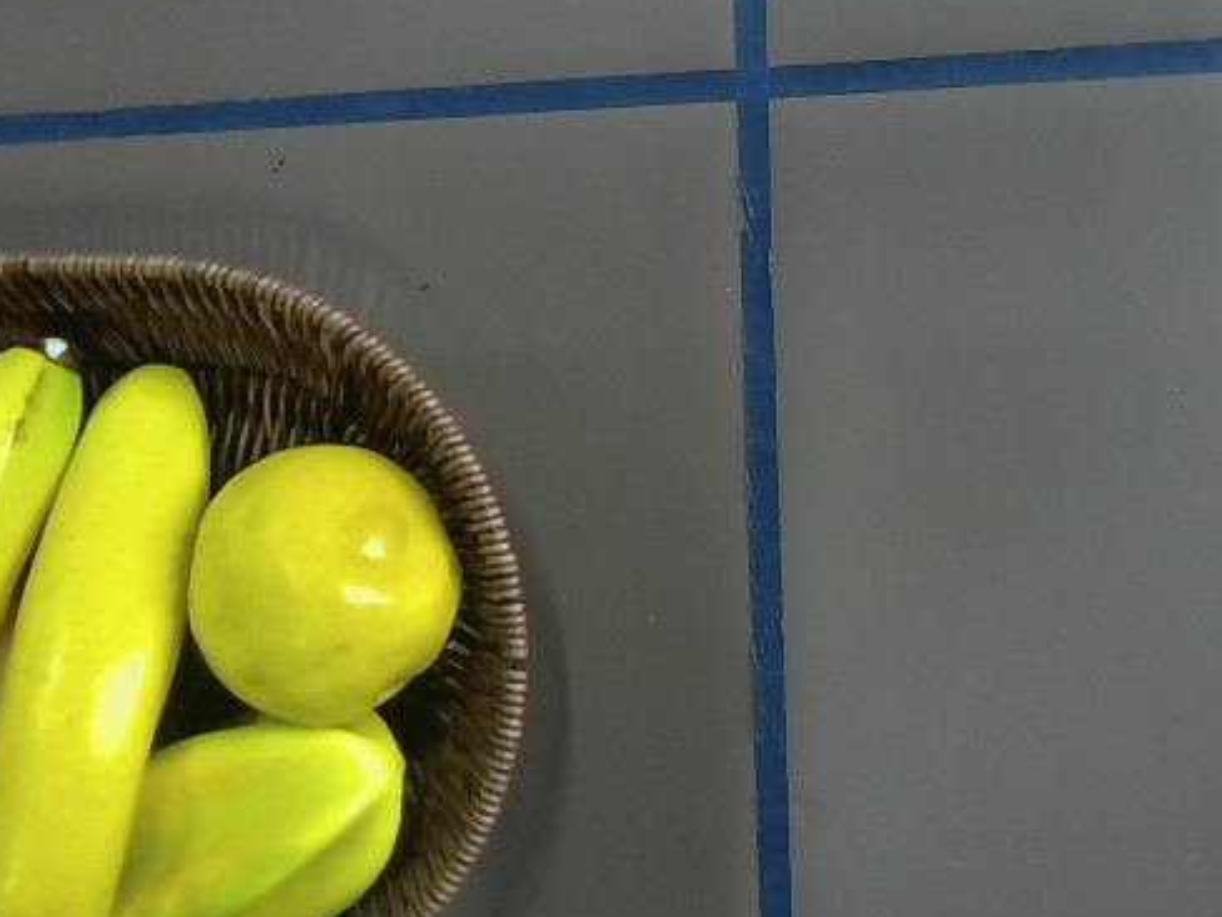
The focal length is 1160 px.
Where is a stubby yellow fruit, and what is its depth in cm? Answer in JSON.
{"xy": [326, 577], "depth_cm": 30.6}
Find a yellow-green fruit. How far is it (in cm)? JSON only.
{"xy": [271, 818], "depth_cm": 31.5}
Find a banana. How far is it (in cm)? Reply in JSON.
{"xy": [98, 635], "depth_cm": 30.1}
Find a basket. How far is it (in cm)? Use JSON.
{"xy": [286, 372], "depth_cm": 36.8}
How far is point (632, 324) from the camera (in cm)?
37.1
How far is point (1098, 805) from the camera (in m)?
0.354
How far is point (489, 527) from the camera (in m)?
0.331
